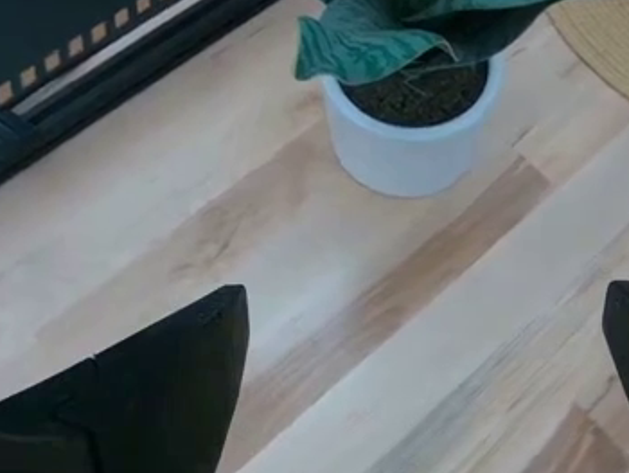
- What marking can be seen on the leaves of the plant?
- Lighter green streaks
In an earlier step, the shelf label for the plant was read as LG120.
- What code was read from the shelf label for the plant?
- LG120
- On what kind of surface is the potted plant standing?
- A wood-grain surface of planks
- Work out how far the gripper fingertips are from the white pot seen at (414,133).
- 18.7 centimetres
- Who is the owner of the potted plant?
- The photo cannot tell.
